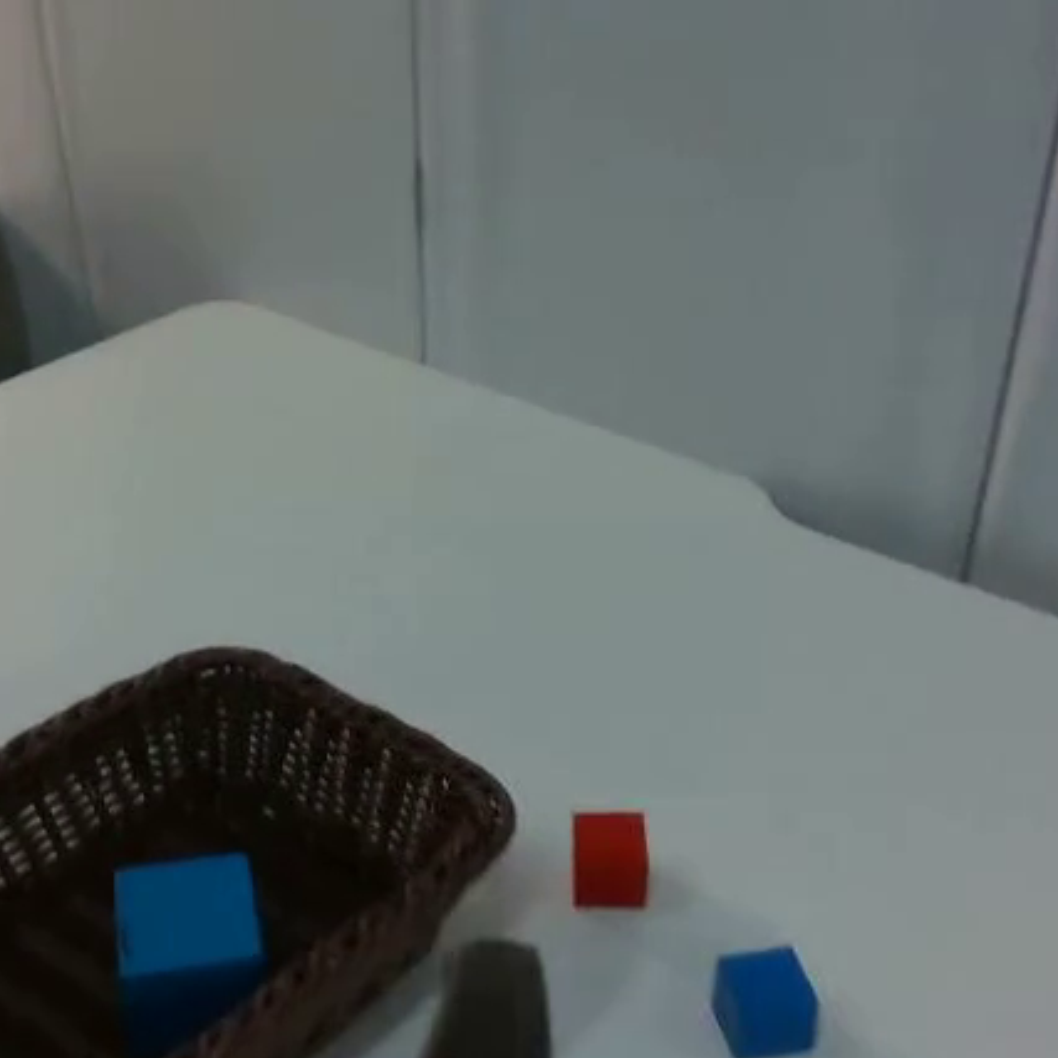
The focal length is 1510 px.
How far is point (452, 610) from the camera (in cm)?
79.5
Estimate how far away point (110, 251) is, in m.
1.229
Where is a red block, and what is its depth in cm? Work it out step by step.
Location: (605, 841)
Endpoints: (610, 813), (610, 905)
Apparent span = 905 - 813 = 92 px
Actual span: about 3.7 cm
Distance from the camera = focal length * actual span / apparent span = 1510 * 3.7 / 92 = 60.7 cm
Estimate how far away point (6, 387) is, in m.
1.039
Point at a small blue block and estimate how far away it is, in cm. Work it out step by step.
Location: (766, 1004)
Endpoints: (757, 953), (772, 1056)
Apparent span = sqrt((772 - 757)^2 + (1056 - 953)^2) = 104 px
Actual span: about 3.7 cm
Distance from the camera = focal length * actual span / apparent span = 1510 * 3.7 / 104 = 53.7 cm
